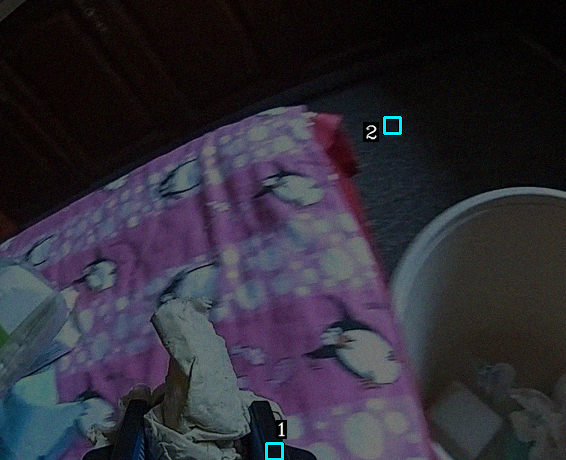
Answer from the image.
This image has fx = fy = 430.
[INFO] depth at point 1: 8.9 centimeters
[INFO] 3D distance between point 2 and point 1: 119.6 centimeters
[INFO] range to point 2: 118.6 centimeters
